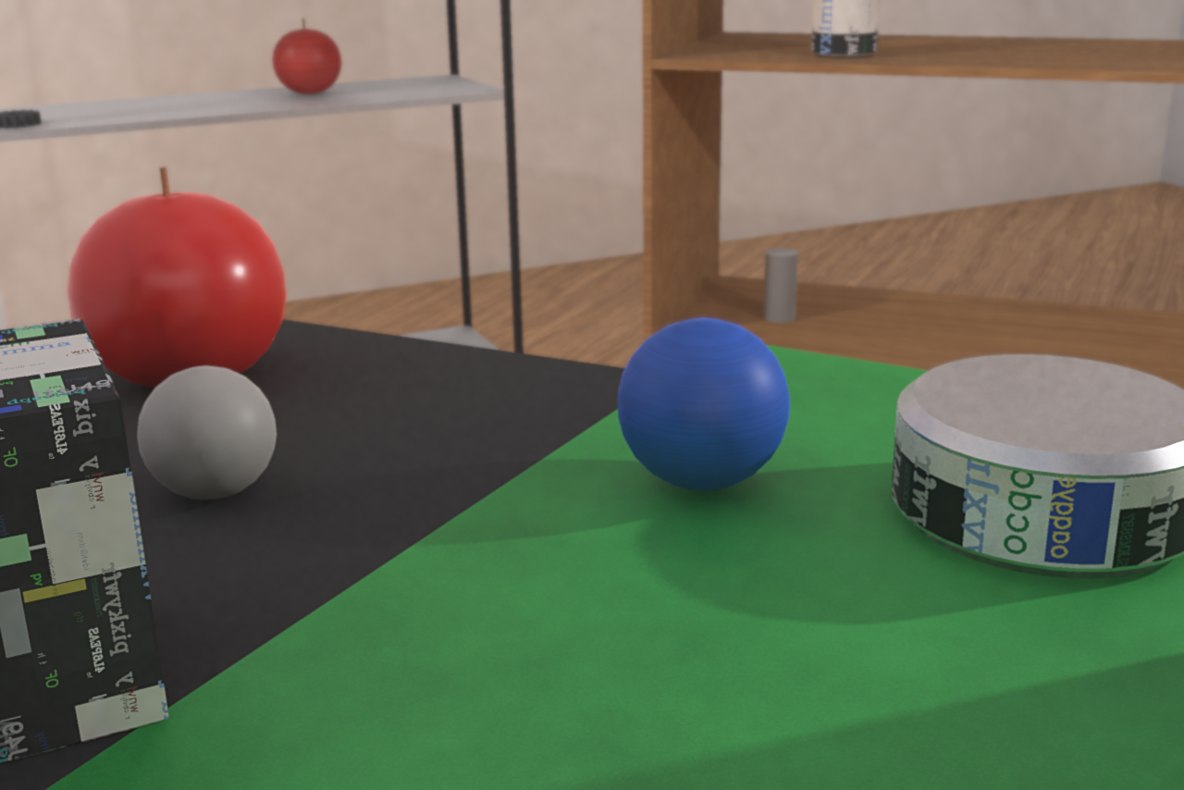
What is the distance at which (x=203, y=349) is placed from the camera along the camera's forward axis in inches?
18.19

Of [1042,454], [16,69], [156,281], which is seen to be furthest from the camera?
[16,69]

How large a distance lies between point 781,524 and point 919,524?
3.8 cm

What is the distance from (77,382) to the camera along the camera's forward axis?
27.4 centimetres

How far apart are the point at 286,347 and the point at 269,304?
0.061 metres

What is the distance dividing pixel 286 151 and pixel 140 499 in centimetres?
236.1

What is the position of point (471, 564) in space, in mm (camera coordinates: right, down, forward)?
(-32, 46, 359)

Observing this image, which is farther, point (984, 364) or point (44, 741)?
point (984, 364)

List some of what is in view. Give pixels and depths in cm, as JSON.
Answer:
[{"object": "ball", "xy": [703, 404], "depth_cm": 37.2}]

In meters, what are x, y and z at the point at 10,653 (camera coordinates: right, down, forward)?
(-0.119, 0.053, 0.273)

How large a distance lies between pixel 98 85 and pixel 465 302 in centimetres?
126.6

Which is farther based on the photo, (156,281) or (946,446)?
(156,281)

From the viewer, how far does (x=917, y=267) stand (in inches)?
114.68

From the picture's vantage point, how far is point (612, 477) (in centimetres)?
41.1

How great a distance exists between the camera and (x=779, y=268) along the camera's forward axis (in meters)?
1.512

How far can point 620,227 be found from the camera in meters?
3.030

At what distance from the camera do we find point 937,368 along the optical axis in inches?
15.56

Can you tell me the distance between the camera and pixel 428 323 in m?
2.598
